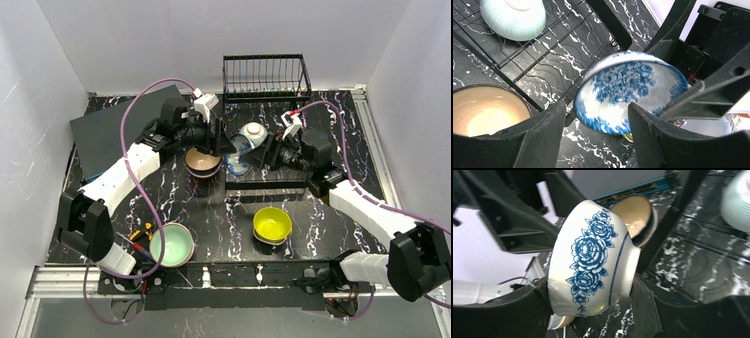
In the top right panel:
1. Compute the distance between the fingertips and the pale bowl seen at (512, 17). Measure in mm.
The fingertips are 217 mm from the pale bowl seen at (512, 17).
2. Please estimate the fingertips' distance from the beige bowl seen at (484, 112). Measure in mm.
The gap is 189 mm.
